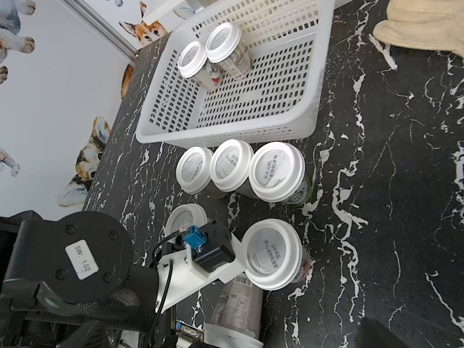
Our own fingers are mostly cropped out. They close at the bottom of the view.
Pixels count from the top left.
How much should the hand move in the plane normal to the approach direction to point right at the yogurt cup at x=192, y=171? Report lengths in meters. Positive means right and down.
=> -0.066, 0.087
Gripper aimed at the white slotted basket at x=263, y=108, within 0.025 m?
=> No
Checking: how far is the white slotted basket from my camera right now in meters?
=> 0.468
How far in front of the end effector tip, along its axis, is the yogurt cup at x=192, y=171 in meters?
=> 0.321
